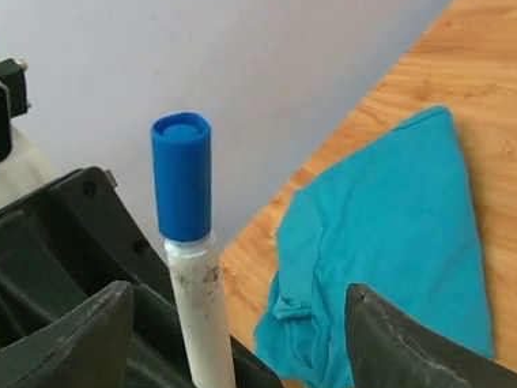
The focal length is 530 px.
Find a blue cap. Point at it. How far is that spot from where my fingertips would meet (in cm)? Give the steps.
Where the fingertips would meet: at (219, 293), depth ~ 14.9 cm
Blue cap: at (181, 135), depth ~ 12.6 cm
Forward = object depth - fingertip depth = 12.6 - 14.9 = -2.3 cm
Right of the fingertips ~ -0.8 cm
Down from the fingertips ~ -4.1 cm
Total distance = sqrt(forward**2 + right**2 + down**2) = sqrt((-2.3)**2 + (-0.8)**2 + (-4.1)**2) = 4.8 cm
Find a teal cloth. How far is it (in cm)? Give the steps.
Position in the image: (384, 221)
Edge pixels: (275, 276), (475, 229)
Span in pixels = sqrt((475 - 275)**2 + (276 - 229)**2) = 205 px
True span ~ 21.1 cm
Depth = focal length * true span / span in pixels = 530 * 21.1 / 205 = 54.6 cm
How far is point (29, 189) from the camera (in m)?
0.23
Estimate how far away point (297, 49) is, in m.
0.77
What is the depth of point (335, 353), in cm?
46.8
